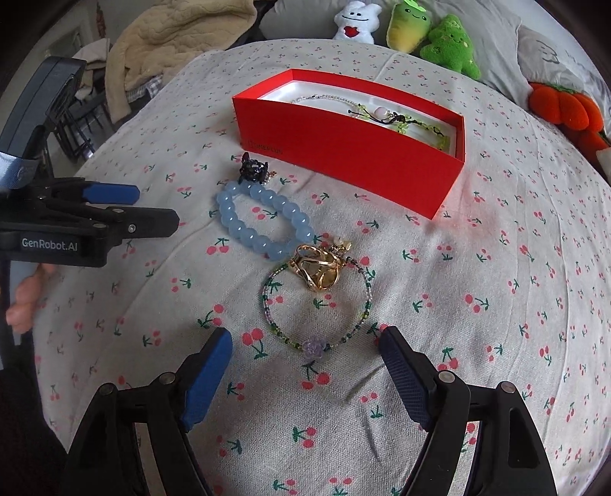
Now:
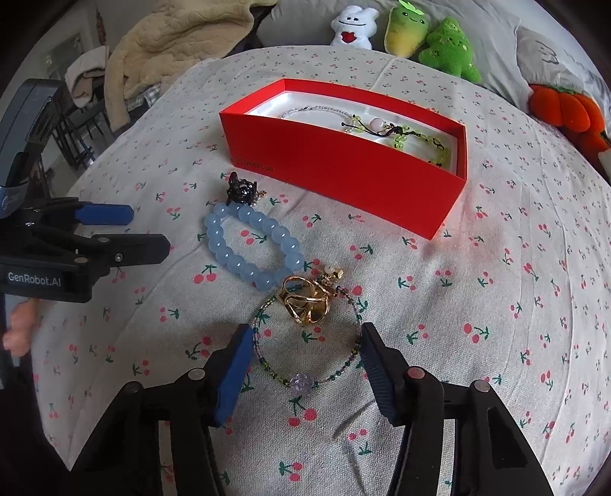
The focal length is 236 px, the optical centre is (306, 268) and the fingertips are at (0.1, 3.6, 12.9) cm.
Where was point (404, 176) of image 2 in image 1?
[407, 158]
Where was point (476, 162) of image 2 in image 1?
[474, 152]
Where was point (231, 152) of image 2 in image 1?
[242, 136]
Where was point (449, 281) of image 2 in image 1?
[450, 255]
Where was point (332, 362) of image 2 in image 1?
[343, 327]
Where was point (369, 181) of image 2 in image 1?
[374, 162]
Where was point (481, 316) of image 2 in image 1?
[481, 288]
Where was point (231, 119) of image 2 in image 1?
[244, 104]
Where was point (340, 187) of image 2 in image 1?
[347, 169]
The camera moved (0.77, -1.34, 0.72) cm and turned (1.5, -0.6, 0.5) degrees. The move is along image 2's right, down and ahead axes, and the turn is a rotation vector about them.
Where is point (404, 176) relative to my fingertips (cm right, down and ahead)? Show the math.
Match in image 1: (407, 158)
Lens distortion: too large to triangulate
Depth by eye ~ 11.9 cm
Right of the camera ~ 5.6 cm
Down from the camera ~ -5.2 cm
From the fingertips = (right, down, depth) - fingertips = (5.6, -5.2, 11.9) - (0.1, 3.6, 12.9) = (5.5, -8.8, -1.0) cm
Is that point where the fingertips would close? no
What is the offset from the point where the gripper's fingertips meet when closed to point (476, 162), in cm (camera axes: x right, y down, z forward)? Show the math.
Match in image 1: (474, 152)
Lens distortion: too large to triangulate
Depth by eye ~ 17.9 cm
Right of the camera ~ 17.7 cm
Down from the camera ~ -11.0 cm
From the fingertips = (right, down, depth) - fingertips = (17.7, -11.0, 17.9) - (0.1, 3.6, 12.9) = (17.6, -14.6, 5.0) cm
Is that point where the fingertips would close? no
